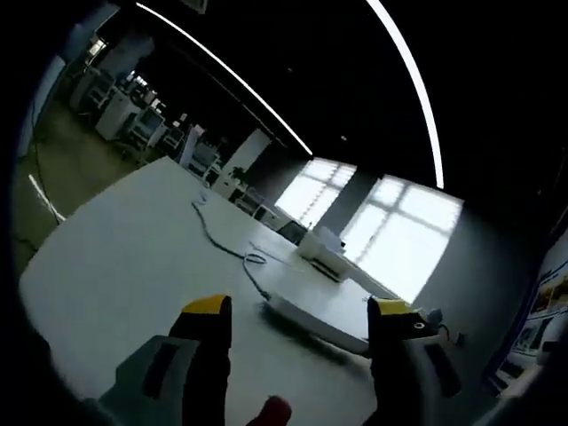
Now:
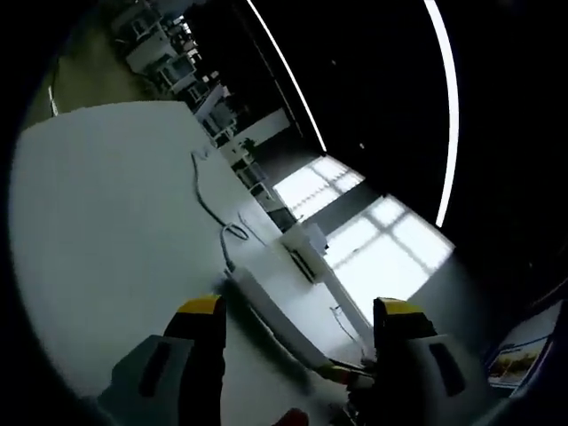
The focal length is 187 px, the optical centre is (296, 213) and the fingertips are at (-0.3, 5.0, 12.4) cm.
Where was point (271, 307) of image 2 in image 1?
[310, 319]
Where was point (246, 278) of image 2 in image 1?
[281, 302]
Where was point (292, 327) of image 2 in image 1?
[331, 328]
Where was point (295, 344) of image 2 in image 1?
[336, 340]
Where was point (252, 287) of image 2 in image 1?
[289, 308]
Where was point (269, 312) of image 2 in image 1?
[309, 324]
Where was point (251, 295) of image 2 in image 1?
[291, 315]
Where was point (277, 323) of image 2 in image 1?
[318, 329]
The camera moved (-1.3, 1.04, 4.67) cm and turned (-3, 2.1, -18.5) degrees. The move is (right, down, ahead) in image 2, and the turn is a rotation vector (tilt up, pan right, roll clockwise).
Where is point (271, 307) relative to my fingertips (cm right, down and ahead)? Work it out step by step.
Same point in image 1: (310, 319)
Lens distortion: too large to triangulate
Depth by eye ≈ 22.3 cm
Right of the camera ≈ -3.4 cm
Down from the camera ≈ 12.5 cm
Offset = (right, down, depth) − fingertips = (-3.4, 12.5, 22.3) − (-0.3, 5.0, 12.4) = (-3.1, 7.5, 9.9) cm
Between the fingers? no
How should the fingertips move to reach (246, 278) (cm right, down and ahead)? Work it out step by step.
Same point in image 1: (281, 302)
Lens distortion: small
Corrected for the turn = (281, 302) rotated by (3, -2.1, 18.5) degrees = (249, 281)
Disparity in x = 249 − 246 = 3 px, too small to triangulate
Depth by eye ≈ 23.3 cm
Right of the camera ≈ -6.7 cm
Down from the camera ≈ 8.7 cm
Offset = (right, down, depth) − fingertips = (-6.7, 8.7, 23.3) − (-0.3, 5.0, 12.4) = (-6.4, 3.7, 10.9) cm
Between the fingers? no
